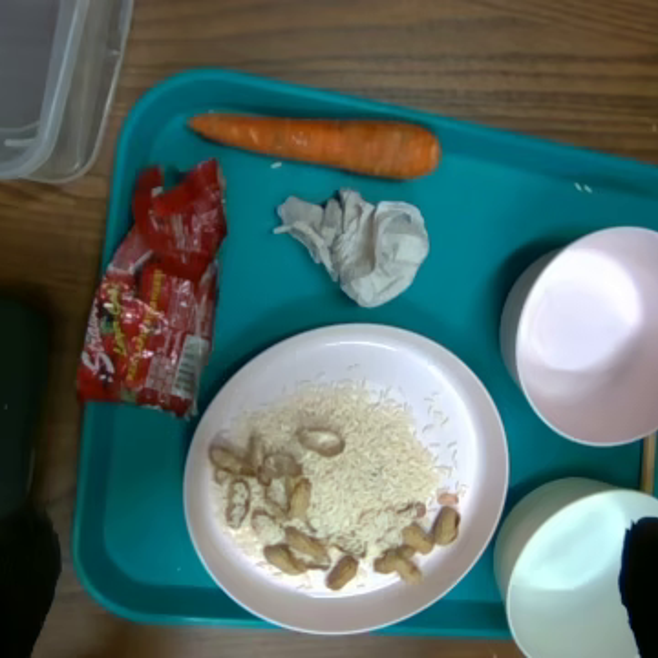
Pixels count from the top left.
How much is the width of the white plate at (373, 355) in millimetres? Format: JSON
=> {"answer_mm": 186}
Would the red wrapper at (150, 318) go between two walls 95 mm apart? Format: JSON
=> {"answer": true}
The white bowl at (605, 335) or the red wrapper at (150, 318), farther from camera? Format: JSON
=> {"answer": "white bowl"}
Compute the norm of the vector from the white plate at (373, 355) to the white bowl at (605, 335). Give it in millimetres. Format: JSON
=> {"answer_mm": 148}
